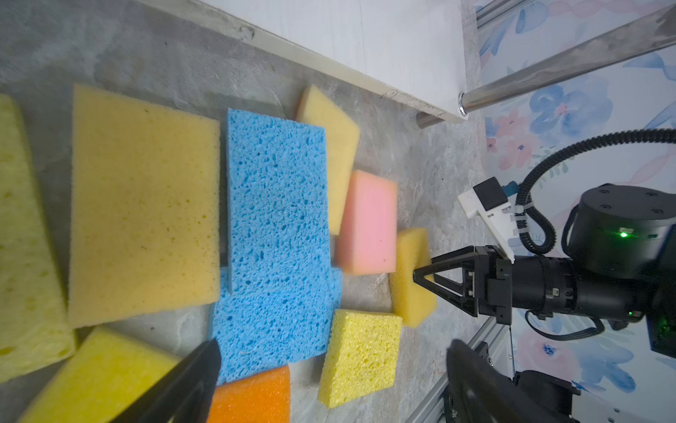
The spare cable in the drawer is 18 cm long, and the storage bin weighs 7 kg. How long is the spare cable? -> 18 cm
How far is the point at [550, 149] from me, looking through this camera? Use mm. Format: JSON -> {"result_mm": 572}
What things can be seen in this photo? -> Several sponges in different colours, a black robot arm with a gripper, a white board, metal bars and a floral-patterned surface are in view.
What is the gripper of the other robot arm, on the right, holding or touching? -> A yellow sponge
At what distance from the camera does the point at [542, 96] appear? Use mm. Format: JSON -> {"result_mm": 576}
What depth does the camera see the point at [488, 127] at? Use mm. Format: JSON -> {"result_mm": 664}
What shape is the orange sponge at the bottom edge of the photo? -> The part of it in view looks like a rectangular block.
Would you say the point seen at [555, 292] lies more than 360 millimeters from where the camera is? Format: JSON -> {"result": false}
